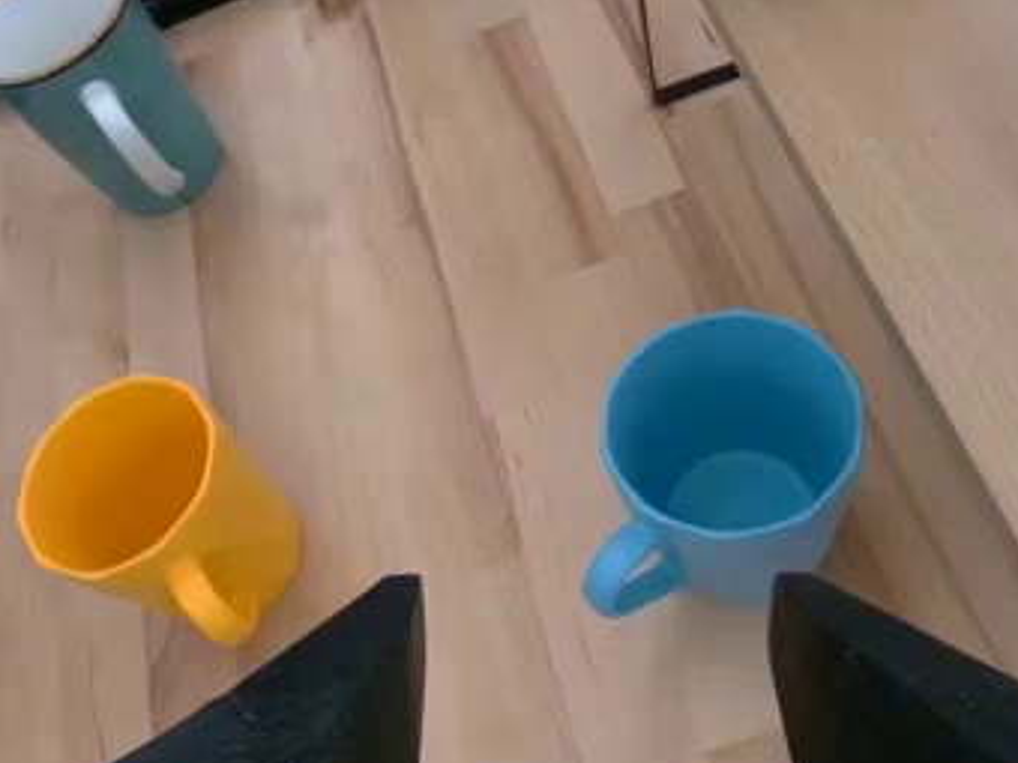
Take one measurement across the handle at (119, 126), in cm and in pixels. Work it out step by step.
True span ≈ 7.4 cm
Edges: (88, 86), (173, 193)
Span in the image = √((173 − 88)² + (193 − 86)²) = 137 px
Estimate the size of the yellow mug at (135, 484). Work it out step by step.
True span ≈ 11.9 cm
Edges: (39, 444), (298, 553)
Span in the image = √((298 − 39)² + (553 − 444)²) = 281 px
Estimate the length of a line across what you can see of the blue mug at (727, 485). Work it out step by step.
True span ≈ 10.9 cm
Edges: (714, 600), (748, 312)
Span in the image = √((748 − 714)² + (600 − 312)²) = 290 px
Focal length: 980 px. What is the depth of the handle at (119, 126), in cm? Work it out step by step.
Depth = focal length × true span ÷ span in the image = 980 × 7.4 ÷ 137 = 52.9 cm
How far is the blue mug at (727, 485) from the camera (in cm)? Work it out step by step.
Depth = focal length × true span ÷ span in the image = 980 × 10.9 ÷ 290 = 36.8 cm
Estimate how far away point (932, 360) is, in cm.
26.8
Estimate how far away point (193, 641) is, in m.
0.456
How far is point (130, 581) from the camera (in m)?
0.374
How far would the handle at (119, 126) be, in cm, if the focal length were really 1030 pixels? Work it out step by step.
Depth = focal length × true span ÷ span in the image = 1030 × 7.4 ÷ 137 = 55.6 cm
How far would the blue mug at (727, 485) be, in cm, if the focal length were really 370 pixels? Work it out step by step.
Depth = focal length × true span ÷ span in the image = 370 × 10.9 ÷ 290 = 13.9 cm
